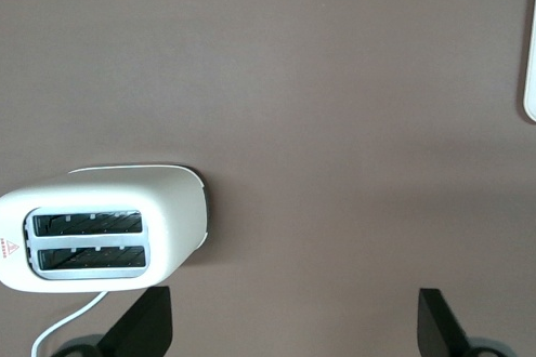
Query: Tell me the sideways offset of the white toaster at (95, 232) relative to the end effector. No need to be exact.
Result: left 0.26 m
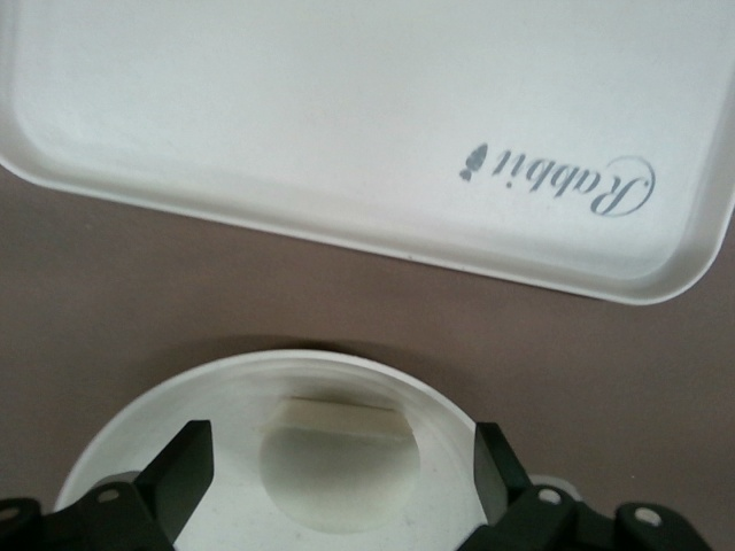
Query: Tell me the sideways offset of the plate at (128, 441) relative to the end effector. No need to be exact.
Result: left 0.09 m
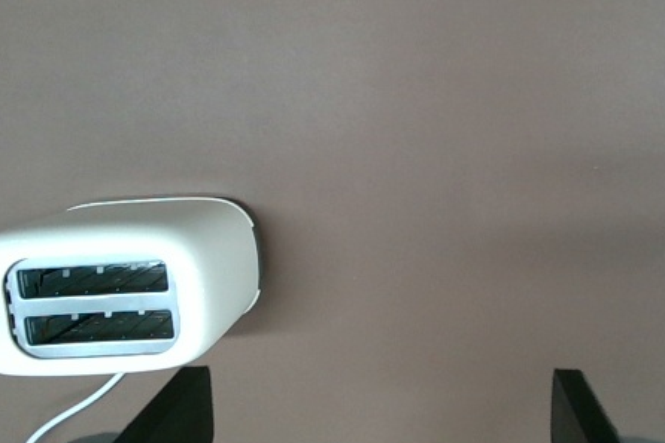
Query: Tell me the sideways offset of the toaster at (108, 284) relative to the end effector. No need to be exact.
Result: left 0.27 m
